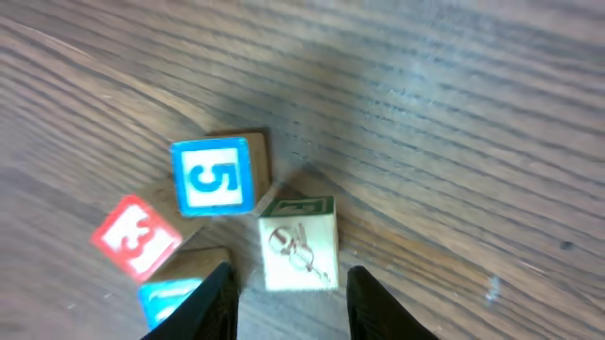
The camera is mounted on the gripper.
How far away from the viewer does the cream-white cube at column 297, row 221 sit?
118 mm

Before approaching the cream-white cube at column 297, row 221, how far must I move horizontally and vertically to be lined up?
1 mm to the left, 3 mm up

